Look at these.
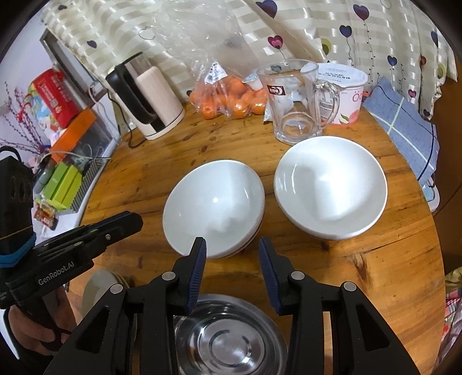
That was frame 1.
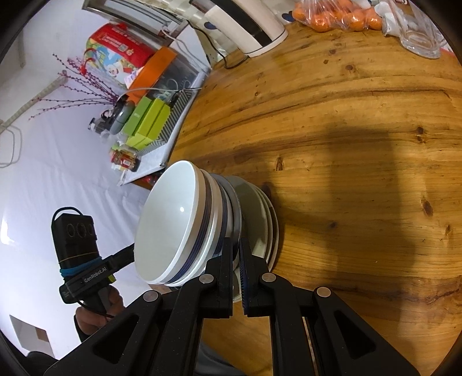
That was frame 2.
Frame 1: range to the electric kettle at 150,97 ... 35.5 cm
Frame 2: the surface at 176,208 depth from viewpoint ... 18.0 cm
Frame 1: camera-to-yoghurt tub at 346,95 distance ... 18.7 cm
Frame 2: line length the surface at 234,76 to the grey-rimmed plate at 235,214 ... 39.6 cm
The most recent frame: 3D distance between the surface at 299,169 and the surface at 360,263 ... 11.4 cm
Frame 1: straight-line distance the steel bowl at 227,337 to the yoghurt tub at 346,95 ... 34.5 cm
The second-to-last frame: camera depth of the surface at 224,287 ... 18.1 cm
